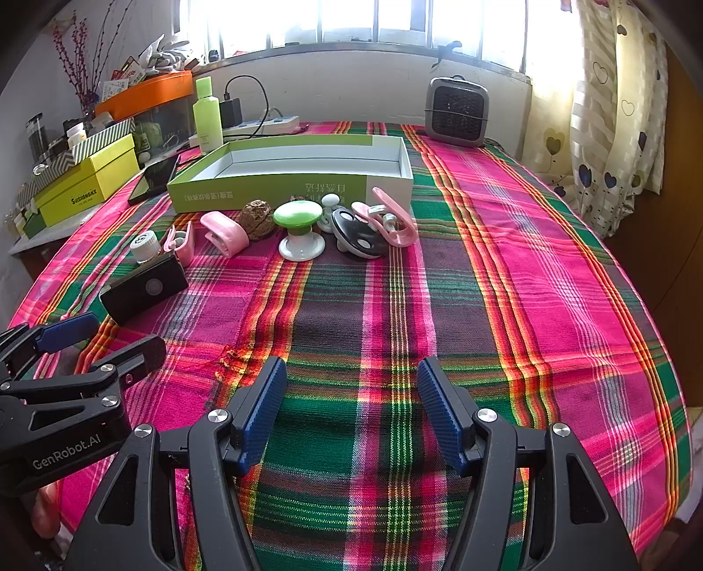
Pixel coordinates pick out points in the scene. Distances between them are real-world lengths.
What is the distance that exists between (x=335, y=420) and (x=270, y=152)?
1.126 ft

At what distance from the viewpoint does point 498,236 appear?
206mm

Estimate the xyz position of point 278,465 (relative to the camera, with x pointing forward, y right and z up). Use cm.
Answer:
(9.3, -2.9, -7.0)

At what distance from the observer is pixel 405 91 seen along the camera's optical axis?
0.537 metres

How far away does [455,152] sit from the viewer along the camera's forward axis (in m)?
0.388

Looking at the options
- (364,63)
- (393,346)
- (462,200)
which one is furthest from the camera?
(364,63)

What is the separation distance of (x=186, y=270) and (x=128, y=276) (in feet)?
0.163

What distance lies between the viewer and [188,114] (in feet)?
1.779

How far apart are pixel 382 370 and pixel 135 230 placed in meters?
0.299

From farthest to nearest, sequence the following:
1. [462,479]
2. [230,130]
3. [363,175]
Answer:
[230,130] > [363,175] > [462,479]

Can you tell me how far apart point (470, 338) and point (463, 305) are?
0.080ft

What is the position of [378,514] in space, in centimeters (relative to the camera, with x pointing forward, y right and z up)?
(7.9, 1.2, -8.5)

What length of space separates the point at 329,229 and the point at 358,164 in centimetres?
16.2

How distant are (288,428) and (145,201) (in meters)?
0.366

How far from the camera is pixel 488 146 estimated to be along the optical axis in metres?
0.468

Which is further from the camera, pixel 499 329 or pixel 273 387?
pixel 499 329

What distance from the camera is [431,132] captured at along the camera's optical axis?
0.426m

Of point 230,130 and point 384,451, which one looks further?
point 230,130

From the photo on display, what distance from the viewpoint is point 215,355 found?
0.129m

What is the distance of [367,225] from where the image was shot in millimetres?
173

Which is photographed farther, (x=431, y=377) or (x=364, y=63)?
(x=364, y=63)

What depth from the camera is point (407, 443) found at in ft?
0.327

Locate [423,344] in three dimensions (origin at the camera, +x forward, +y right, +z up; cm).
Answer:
(13.5, 3.8, -2.6)
